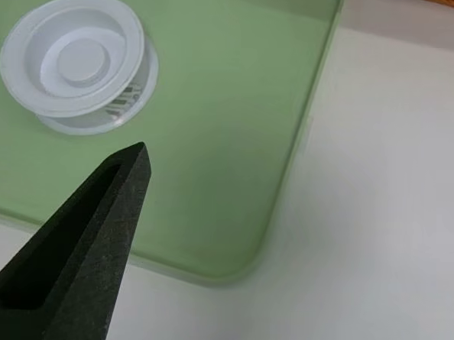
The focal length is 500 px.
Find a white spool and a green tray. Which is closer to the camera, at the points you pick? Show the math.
White spool: pixel (80, 66), depth ≈ 37.1 cm
Green tray: pixel (237, 7), depth ≈ 41.1 cm
Compare the depths: 37.1 < 41.1
Closer to the camera: white spool
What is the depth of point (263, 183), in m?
0.36
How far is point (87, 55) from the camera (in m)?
0.37
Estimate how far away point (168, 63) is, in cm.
39.6
